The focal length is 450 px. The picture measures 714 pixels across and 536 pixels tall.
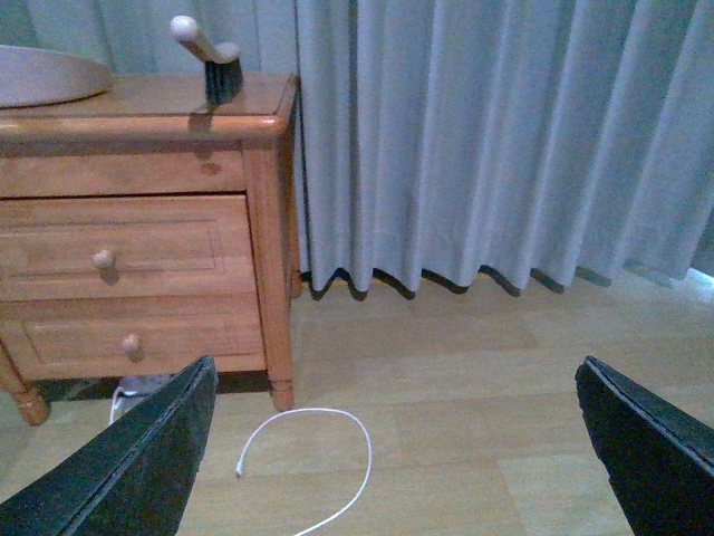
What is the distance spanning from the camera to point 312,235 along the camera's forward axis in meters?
0.951

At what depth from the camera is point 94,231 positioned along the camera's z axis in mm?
573

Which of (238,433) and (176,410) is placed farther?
(238,433)

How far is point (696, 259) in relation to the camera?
105.4 cm

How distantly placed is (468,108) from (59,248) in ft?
2.374

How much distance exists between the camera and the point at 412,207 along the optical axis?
0.929 m

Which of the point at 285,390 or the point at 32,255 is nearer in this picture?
the point at 32,255

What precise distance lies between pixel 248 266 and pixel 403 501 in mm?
416

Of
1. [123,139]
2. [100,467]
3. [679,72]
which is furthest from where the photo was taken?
[679,72]

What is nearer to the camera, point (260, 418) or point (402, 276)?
point (260, 418)

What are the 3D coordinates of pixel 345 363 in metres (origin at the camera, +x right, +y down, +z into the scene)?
(-0.026, 0.191, 0.942)

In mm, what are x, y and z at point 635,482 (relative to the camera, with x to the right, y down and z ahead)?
(52, 39, 82)

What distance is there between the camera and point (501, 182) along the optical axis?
93.4 centimetres

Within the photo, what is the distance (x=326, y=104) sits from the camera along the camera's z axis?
0.840 m

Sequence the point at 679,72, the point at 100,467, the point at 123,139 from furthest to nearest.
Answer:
1. the point at 679,72
2. the point at 123,139
3. the point at 100,467

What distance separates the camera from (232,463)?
70.5 centimetres

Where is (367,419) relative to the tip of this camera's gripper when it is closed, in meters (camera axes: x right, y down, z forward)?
(0.011, 0.242, 0.704)

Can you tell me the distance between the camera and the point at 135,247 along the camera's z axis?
584 mm

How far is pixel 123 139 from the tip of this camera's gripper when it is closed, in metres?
0.524

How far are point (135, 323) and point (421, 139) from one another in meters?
0.599

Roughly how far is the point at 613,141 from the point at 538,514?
718 millimetres

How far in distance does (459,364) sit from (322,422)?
327 mm

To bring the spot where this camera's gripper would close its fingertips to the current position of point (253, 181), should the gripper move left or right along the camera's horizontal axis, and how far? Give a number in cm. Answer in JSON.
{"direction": "left", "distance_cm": 13.8}

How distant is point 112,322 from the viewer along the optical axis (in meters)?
0.643

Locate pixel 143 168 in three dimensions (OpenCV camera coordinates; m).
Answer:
(-0.263, -0.129, 0.544)

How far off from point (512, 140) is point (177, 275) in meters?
0.684

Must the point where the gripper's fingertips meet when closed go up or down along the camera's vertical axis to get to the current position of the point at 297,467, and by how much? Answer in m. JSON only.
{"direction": "down", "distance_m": 0.285}
